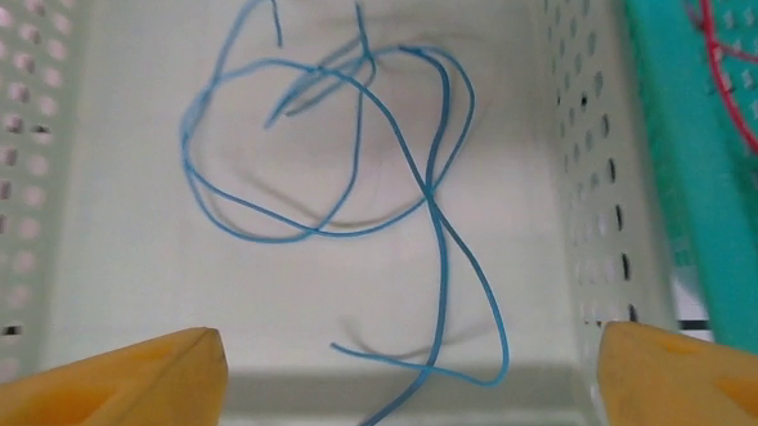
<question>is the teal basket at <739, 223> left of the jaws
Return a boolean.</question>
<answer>false</answer>
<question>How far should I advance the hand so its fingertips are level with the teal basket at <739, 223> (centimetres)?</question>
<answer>3.1 centimetres</answer>
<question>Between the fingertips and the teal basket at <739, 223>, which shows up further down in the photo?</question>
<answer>the fingertips</answer>
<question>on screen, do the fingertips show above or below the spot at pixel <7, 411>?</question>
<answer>above</answer>
